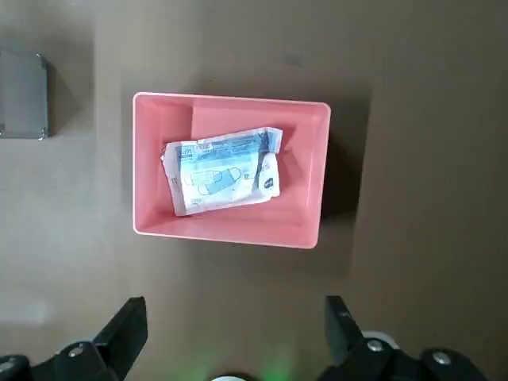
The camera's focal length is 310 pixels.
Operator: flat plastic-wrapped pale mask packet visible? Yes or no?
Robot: Yes
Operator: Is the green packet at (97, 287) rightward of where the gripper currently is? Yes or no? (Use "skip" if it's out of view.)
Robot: skip
